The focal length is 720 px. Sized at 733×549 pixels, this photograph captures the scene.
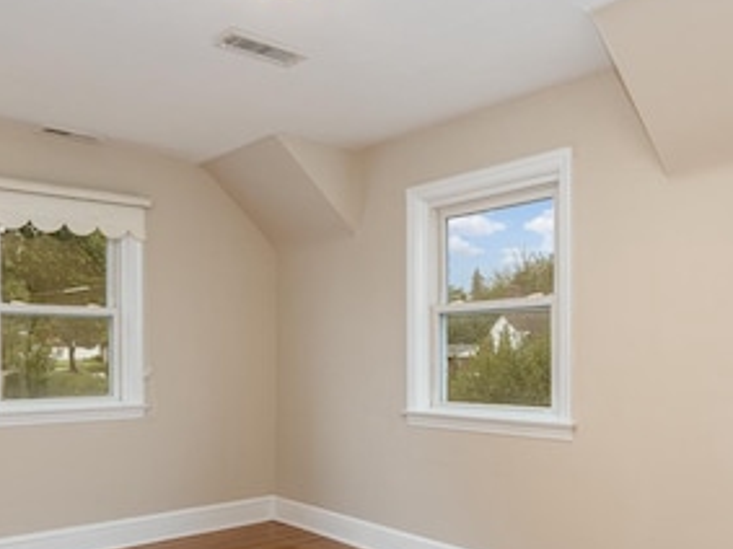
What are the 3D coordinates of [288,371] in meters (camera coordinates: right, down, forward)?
(-0.55, 0.71, 5.02)

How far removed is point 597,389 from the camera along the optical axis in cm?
328

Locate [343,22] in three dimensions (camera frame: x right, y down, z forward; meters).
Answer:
(-0.09, -0.94, 2.90)

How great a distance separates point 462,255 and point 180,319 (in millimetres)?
1887

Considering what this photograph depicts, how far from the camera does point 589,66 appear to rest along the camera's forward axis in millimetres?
3315

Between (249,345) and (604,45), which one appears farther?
(249,345)

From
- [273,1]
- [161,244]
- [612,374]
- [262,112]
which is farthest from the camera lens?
[161,244]

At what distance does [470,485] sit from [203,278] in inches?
88.4

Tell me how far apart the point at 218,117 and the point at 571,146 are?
5.98 feet

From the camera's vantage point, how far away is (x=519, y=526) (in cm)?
349

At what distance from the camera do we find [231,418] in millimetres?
4869

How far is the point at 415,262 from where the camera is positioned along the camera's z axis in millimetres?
4213

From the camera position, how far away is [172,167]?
15.5 ft

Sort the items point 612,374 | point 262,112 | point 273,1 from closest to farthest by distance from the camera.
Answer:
point 273,1, point 612,374, point 262,112

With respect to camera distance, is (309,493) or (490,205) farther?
(309,493)

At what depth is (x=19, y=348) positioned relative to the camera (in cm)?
407

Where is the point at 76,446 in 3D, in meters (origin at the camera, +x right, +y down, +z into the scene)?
(-1.73, 1.04, 4.15)

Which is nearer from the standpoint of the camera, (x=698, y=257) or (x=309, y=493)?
(x=698, y=257)

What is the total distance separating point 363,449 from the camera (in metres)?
4.40

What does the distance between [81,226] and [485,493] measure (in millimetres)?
2771

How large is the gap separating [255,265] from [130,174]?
3.40 feet

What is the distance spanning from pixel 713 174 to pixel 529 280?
40.1 inches

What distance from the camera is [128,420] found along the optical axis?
4388 mm
